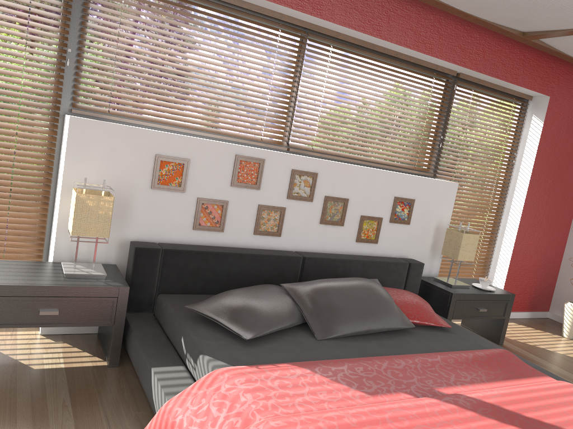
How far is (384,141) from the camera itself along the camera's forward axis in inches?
153

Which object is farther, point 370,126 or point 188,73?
point 370,126

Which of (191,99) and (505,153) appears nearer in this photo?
(191,99)

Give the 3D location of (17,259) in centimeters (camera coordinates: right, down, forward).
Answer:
(-154, 26, 284)

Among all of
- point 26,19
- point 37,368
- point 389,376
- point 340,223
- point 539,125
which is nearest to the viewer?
point 389,376

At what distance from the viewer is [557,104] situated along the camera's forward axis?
4520 mm

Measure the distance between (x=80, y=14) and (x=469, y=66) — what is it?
285 cm

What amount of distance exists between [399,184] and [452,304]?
0.96m

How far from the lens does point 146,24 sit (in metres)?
2.98

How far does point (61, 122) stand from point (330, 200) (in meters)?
1.76

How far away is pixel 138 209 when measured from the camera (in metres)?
2.84

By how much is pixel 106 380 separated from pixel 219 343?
60cm

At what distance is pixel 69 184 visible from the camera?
8.68ft

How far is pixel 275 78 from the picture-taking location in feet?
11.1

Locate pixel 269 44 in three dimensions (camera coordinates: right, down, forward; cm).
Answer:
(-11, -113, 330)

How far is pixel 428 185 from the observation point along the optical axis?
385 centimetres

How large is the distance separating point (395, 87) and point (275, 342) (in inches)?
95.3

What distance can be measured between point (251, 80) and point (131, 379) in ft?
6.47

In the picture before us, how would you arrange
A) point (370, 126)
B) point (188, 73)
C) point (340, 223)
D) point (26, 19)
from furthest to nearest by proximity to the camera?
point (370, 126) → point (340, 223) → point (188, 73) → point (26, 19)

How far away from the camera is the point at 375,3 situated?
11.2 ft

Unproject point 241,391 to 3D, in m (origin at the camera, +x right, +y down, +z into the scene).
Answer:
(-0.16, 0.65, 1.81)

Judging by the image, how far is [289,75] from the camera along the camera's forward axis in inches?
137

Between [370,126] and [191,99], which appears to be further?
[370,126]
